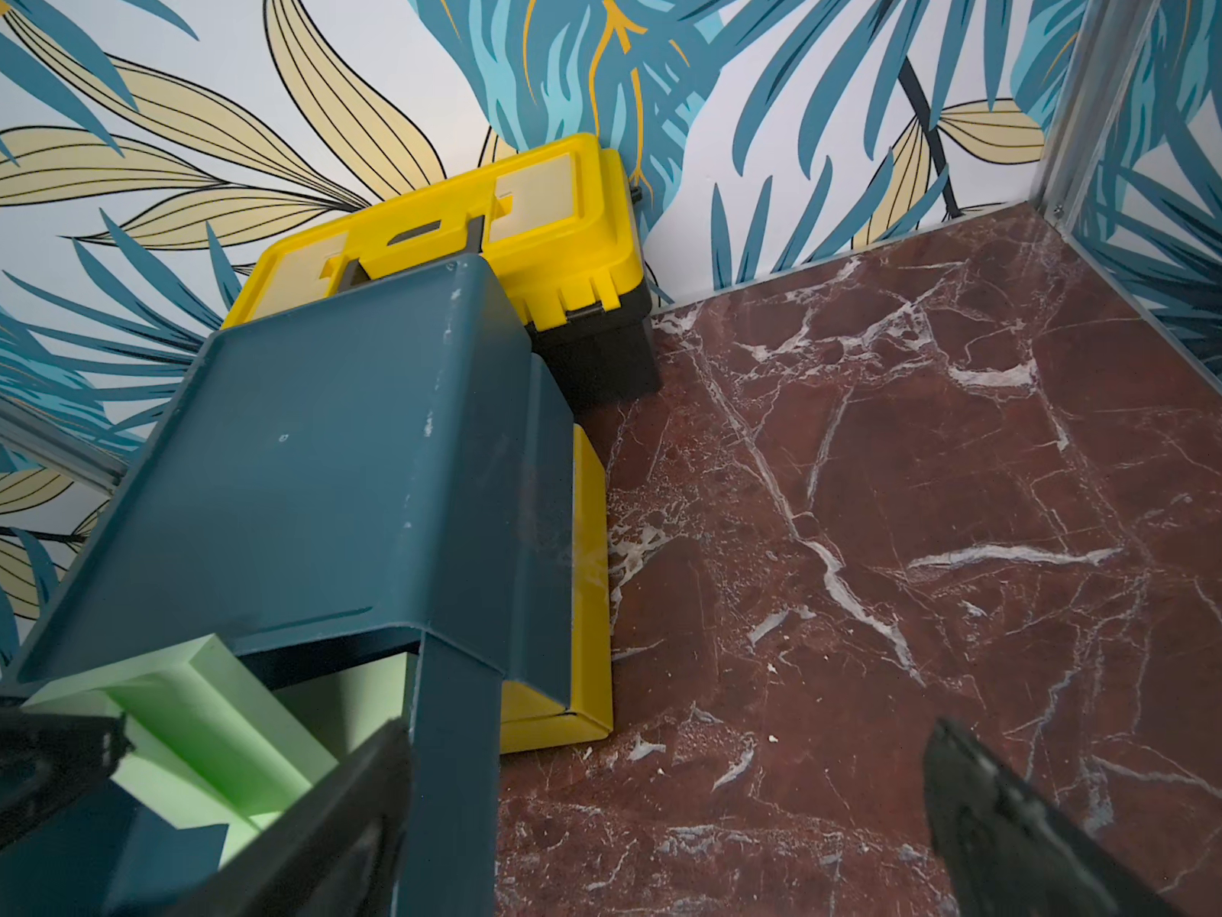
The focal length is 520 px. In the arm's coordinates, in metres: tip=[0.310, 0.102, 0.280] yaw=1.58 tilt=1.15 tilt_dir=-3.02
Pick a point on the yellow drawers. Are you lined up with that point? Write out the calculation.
Yellow drawers: pixel (590, 594)
Where the gripper would land if lowered vertically: (781, 847)
Offset right in the image ≈ -0.107 m
Offset up in the image ≈ 0.129 m
Image right, in the arm's axes = (cos(yaw), sin(yaw)) = (cos(1.58), sin(1.58)) = (-0.009, 1.000)
Image up, in the arm's axes = (-sin(yaw), cos(yaw)) = (-1.000, -0.009)
Move = offset right * image right + offset up * image up = -0.107 * (-0.009, 1.000) + 0.129 * (-1.000, -0.009) = (-0.128, -0.108) m
Goal = tip + move = (0.310, 0.102) + (-0.128, -0.108) = (0.182, -0.006) m
Distance to move = sqrt((-0.128)^2 + (-0.108)^2) = 0.167 m
Lined up (within 0.02 m)? 0.167 >= 0.02, so no
